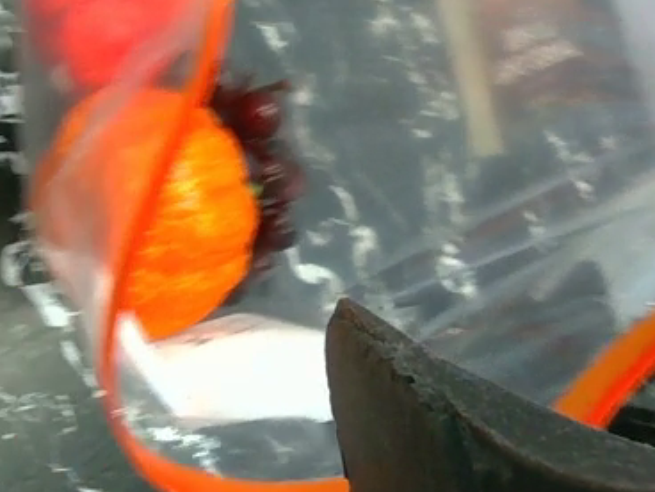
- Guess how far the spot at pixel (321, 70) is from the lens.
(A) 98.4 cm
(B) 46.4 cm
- B
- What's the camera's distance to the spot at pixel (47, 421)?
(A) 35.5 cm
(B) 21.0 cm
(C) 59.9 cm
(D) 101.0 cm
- A
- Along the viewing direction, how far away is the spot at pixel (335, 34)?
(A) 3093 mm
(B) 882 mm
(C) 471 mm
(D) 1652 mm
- C
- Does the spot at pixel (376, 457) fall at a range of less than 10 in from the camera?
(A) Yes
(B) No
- A
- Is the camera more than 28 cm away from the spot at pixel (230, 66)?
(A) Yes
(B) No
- A
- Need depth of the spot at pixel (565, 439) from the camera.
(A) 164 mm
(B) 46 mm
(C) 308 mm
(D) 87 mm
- D
